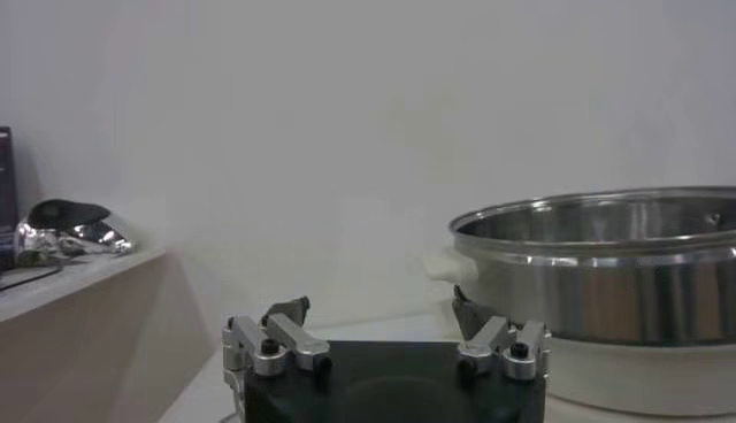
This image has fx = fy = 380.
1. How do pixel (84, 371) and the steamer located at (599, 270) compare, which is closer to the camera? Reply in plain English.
Of the steamer located at (599, 270) and pixel (84, 371), the one nearer the lens is the steamer located at (599, 270).
